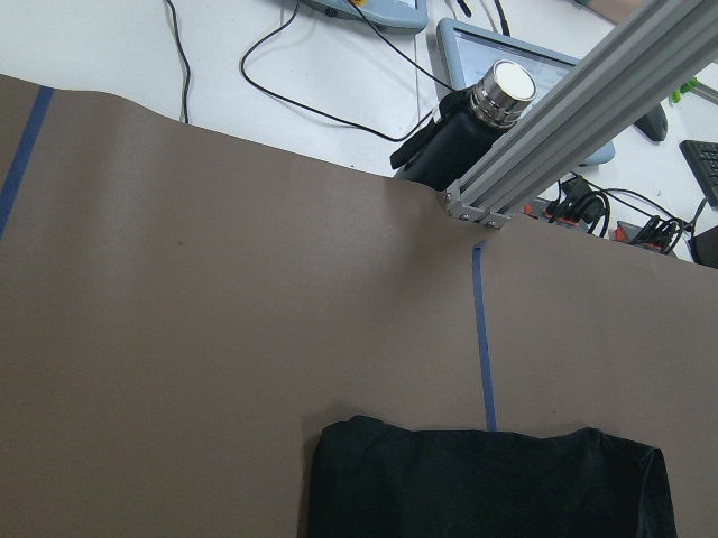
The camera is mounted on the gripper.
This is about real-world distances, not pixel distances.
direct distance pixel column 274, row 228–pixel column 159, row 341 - 134 millimetres
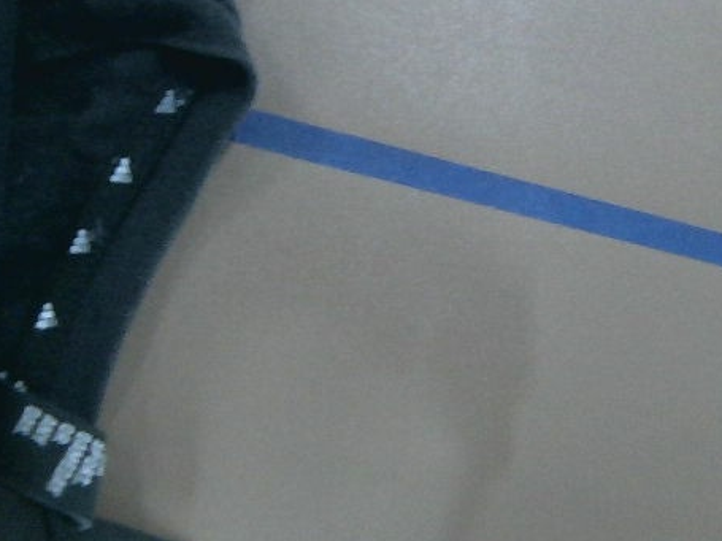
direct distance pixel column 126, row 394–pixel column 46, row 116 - 70 millimetres
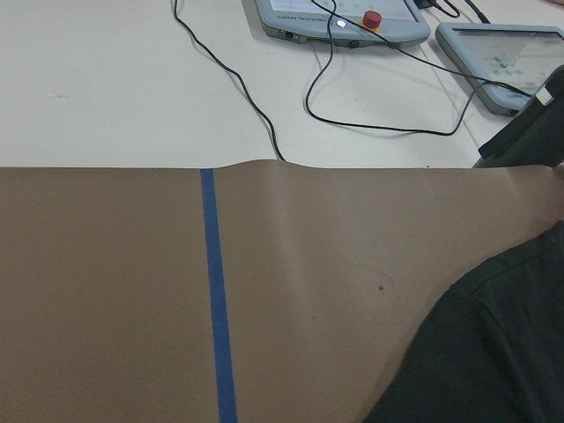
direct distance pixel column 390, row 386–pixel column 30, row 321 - 225 millimetres
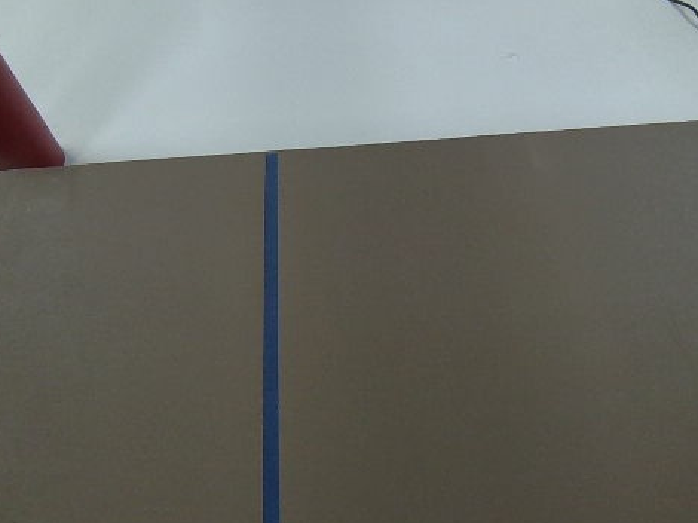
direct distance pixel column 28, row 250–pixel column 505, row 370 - 359 millimetres
